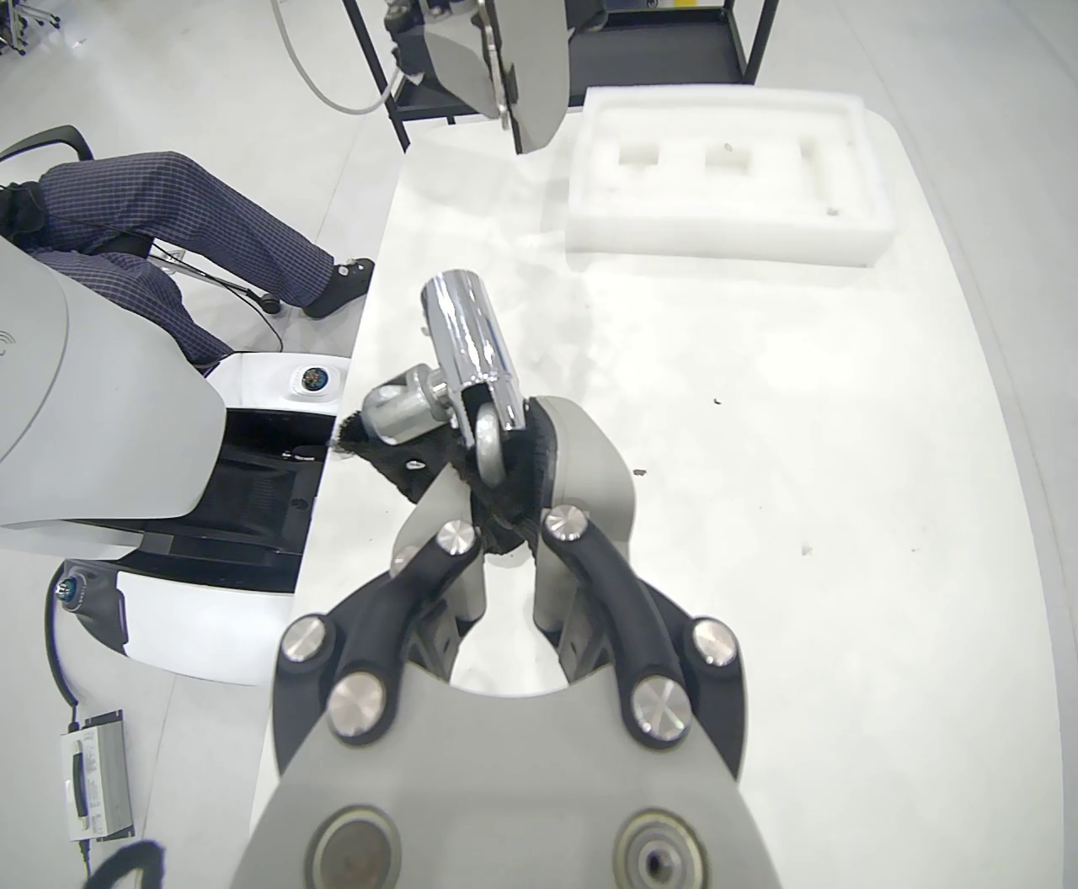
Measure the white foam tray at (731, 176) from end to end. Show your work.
Physical size ≈ 31.0 cm
Endpoints: (571, 164), (890, 182)
Size in the image = √((890 − 571)² + (182 − 164)²) = 320 px
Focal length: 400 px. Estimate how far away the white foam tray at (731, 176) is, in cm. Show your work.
Distance from the camera = focal length × physical size / size in the image = 400 × 31.0 / 320 = 38.8 cm
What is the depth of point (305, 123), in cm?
166.3
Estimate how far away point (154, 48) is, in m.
2.21
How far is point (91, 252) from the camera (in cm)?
81.6
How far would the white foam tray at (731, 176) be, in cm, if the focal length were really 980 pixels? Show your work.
Distance from the camera = focal length × physical size / size in the image = 980 × 31.0 / 320 = 94.9 cm
